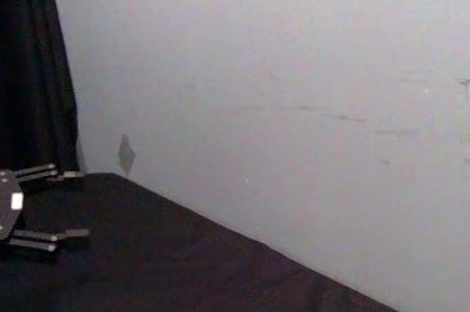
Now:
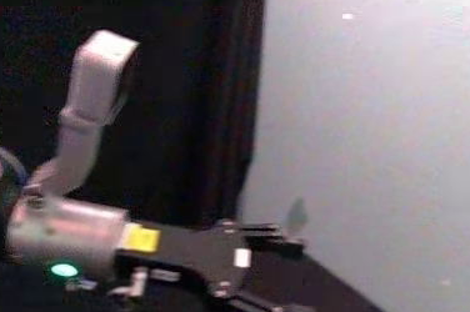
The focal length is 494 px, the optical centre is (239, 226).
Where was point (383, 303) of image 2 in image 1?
[209, 212]
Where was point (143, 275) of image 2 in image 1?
out of view
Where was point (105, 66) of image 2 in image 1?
out of view
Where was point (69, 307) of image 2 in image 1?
out of view
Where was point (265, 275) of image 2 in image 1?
[101, 214]
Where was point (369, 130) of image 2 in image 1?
[159, 55]
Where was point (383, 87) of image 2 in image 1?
[159, 11]
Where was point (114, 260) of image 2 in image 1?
out of view
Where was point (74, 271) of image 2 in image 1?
out of view
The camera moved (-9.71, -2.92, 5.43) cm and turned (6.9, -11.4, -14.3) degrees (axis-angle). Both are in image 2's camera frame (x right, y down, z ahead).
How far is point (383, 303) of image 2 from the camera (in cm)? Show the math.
Same point in image 1: (209, 212)
Lens distortion: small
Without the rotation = (209, 212) rotated by (-6.9, 11.4, 14.3) degrees = (304, 277)
Shift in x = 304 - 383 = -79 px
Pixels from centre = 304 - 239 = 65 px
Depth = (focal length * move right - pixels from centre * move ahead) / shift = (494 * (-9.71) - 65 * 5.43) / (-79) = (-4796.74 - 352.95) / (-79) = -5149.69 / (-79) = 65.2 cm
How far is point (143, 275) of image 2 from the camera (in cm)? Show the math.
Same point in image 1: out of view, so can't triangulate
Depth by eye ~ 35.4 cm
